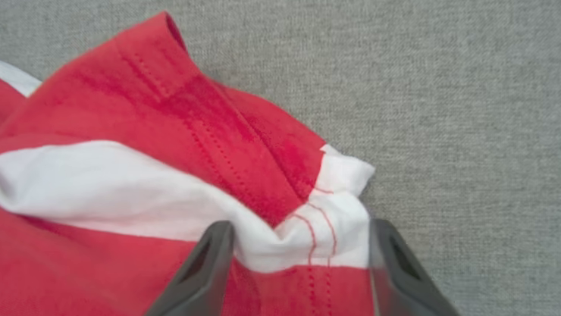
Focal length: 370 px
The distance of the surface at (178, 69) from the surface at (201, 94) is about 1.0 cm.
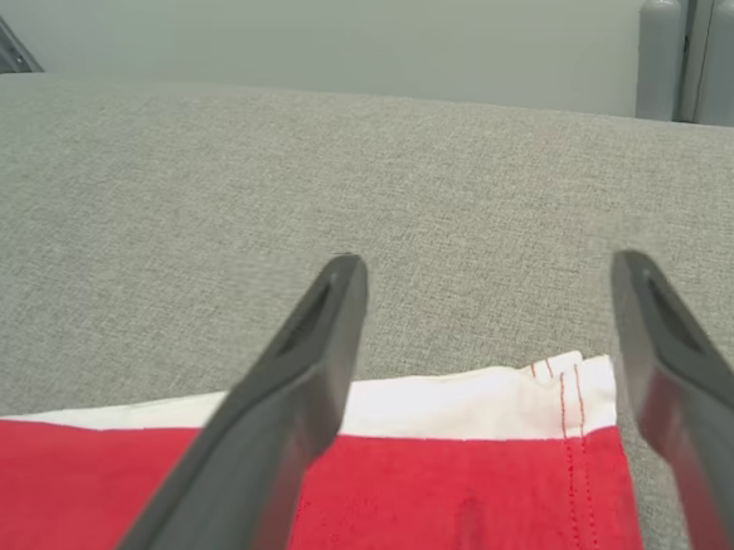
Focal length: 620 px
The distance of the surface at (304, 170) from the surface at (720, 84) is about 49.1 cm.
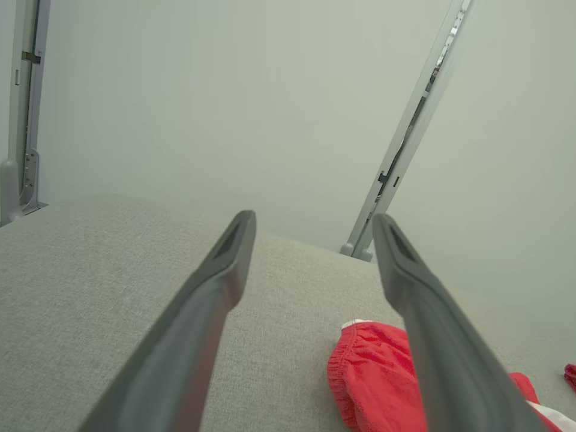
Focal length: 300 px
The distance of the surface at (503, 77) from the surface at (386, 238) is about 96.2 cm.
